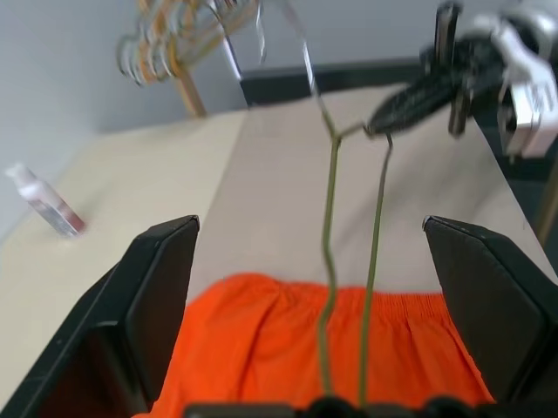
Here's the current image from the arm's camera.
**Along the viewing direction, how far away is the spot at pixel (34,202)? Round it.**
50 cm

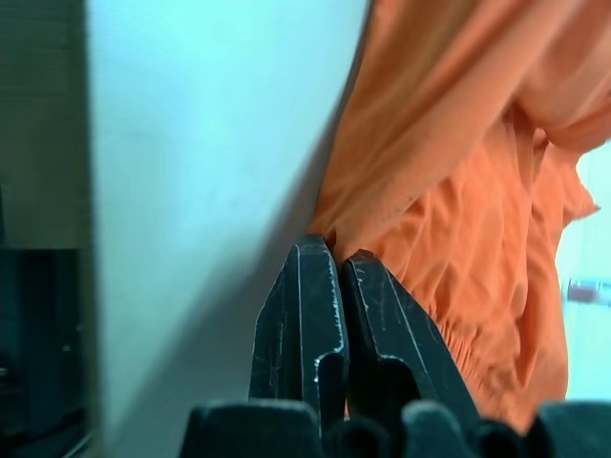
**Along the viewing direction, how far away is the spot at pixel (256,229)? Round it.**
10 cm

